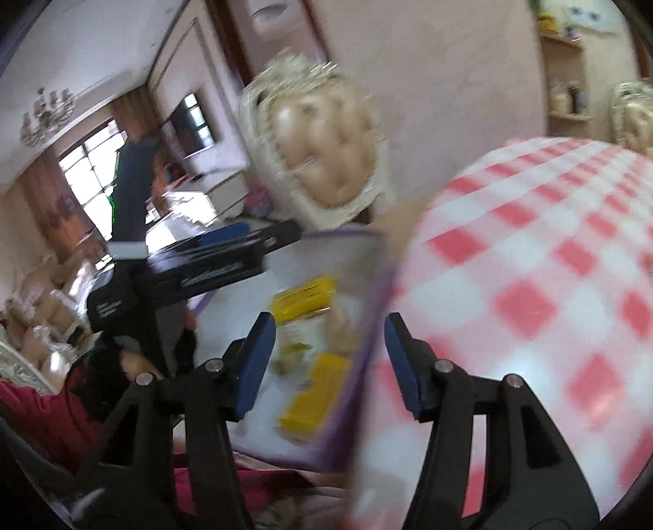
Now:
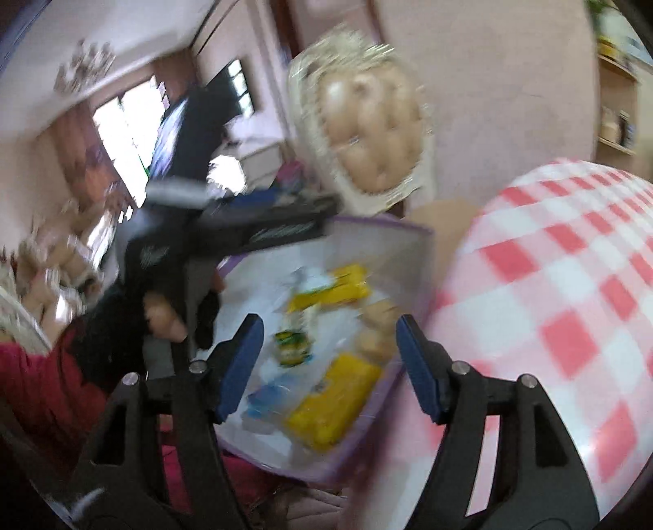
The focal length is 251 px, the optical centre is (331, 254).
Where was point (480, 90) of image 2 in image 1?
[427, 88]
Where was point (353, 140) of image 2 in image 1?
[308, 160]
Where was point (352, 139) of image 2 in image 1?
[307, 159]
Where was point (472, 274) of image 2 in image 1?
[422, 264]
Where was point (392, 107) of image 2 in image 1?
[341, 121]
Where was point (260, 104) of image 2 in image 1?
[219, 134]
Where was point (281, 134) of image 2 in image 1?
[243, 161]
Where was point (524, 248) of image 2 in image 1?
[472, 232]
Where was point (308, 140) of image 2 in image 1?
[266, 166]
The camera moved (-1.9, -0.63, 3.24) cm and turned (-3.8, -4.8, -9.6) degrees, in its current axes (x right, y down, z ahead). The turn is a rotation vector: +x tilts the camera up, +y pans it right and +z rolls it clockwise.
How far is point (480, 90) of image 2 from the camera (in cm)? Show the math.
Match in image 1: (427, 88)
Lens distortion: too large to triangulate
Depth by eye: about 75.4 cm
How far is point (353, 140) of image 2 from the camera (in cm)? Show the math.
Match in image 1: (308, 160)
Lens distortion: too large to triangulate
Depth by eye: about 62.3 cm
